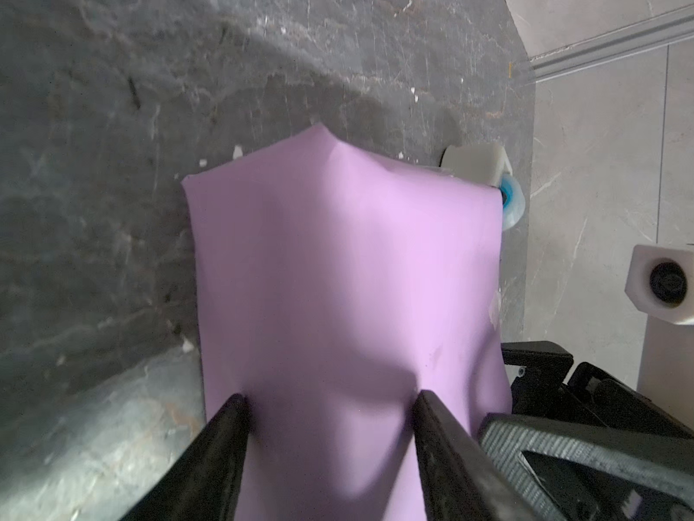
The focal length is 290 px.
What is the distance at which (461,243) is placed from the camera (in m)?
0.123

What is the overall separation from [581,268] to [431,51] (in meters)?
0.543

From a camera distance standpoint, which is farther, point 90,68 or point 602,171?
point 602,171

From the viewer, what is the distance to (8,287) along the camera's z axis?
7.6cm

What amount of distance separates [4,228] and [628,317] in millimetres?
771

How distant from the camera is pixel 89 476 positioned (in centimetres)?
9.3

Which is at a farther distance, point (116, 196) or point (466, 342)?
point (466, 342)

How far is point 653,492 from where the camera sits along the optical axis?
116mm

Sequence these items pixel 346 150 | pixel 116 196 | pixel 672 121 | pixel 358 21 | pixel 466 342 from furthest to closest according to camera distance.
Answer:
pixel 672 121, pixel 358 21, pixel 466 342, pixel 116 196, pixel 346 150

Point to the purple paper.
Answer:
(343,292)

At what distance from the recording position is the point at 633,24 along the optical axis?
19.60 inches

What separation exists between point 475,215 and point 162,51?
14.0 cm

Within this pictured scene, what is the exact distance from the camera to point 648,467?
0.108 metres

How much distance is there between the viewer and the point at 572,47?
548 mm

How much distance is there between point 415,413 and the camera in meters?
0.088

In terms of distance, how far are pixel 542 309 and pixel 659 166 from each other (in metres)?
0.297

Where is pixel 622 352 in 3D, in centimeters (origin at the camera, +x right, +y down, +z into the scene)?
(49.5, 15.3, 55.8)

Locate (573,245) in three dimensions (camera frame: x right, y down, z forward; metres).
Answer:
(0.443, -0.028, 0.595)
